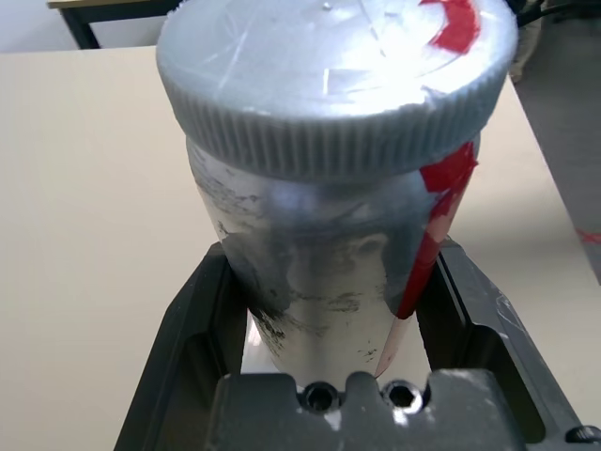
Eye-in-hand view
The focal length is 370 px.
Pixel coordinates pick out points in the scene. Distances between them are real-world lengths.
Find the distance between point x=362, y=294 and point x=367, y=395.
around 2.1 cm

Measure how far the grey screw cap at x=329, y=76 and point x=374, y=305 are from each other.
around 5.1 cm

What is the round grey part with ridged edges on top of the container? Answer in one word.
Lid

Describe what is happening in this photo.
A black gripper is holding a scuffed, silvery jar with a ridged grey lid and red tape on its side. Below it is a pale, cream-coloured tabletop. Part of another table and a grey floor can be seen in the background.

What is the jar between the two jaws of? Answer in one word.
Gripper

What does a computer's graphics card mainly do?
It renders images for display.

